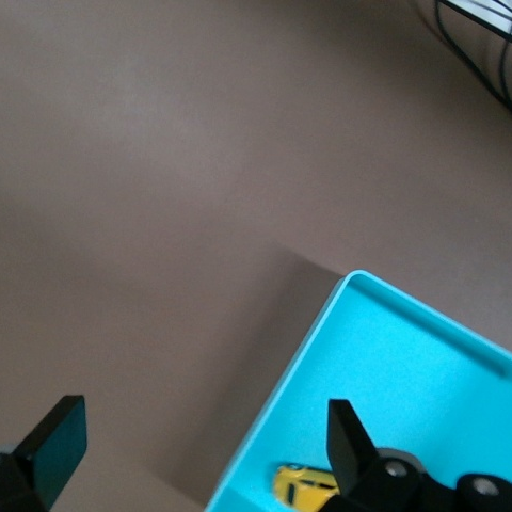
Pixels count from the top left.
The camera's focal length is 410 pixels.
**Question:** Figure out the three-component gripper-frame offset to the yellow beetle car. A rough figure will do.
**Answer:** Right 9 centimetres, then down 24 centimetres, then forward 28 centimetres.

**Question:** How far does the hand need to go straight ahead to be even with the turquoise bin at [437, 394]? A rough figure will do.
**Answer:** 31 centimetres.

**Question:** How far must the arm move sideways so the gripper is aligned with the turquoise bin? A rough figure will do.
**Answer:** Right 25 centimetres.

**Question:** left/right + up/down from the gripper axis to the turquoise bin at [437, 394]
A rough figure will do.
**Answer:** Right 25 centimetres, then down 14 centimetres.

